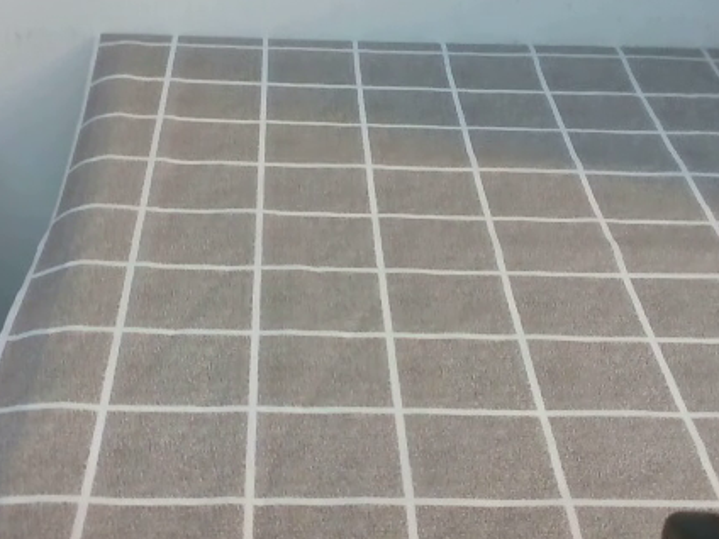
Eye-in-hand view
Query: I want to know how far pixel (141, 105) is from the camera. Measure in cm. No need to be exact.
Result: around 47cm
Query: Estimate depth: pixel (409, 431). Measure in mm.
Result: around 315mm
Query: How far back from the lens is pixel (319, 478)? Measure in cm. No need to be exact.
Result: around 30cm
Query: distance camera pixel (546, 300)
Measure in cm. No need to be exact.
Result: around 37cm
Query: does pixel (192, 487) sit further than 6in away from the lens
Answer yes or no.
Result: yes
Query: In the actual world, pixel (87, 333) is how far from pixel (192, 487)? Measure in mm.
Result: around 78mm
